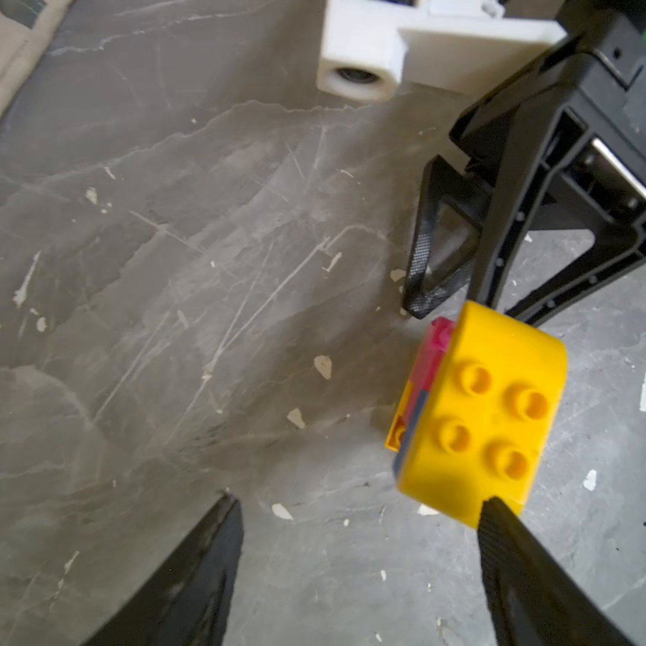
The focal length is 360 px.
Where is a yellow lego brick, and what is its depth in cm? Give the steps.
Pixel: (475, 447)
Edge pixels: (449, 515), (526, 325)
Size in pixels = sqrt((526 - 449)**2 + (515 - 325)**2) = 205 px
Physical size ~ 5.8 cm
Depth = focal length * physical size / size in pixels = 360 * 5.8 / 205 = 10.2 cm
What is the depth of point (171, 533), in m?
0.18
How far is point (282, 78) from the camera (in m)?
0.24
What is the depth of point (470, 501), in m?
0.10
